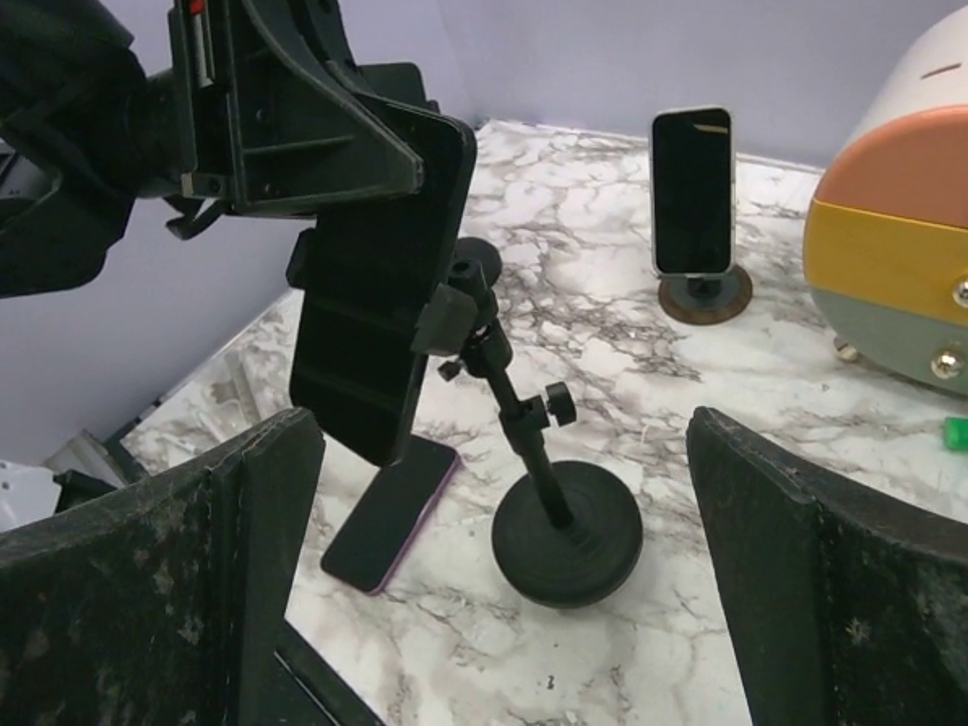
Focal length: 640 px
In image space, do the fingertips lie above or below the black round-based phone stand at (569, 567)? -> above
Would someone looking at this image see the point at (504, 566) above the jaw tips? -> no
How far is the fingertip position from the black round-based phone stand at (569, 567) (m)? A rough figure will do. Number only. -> 0.33
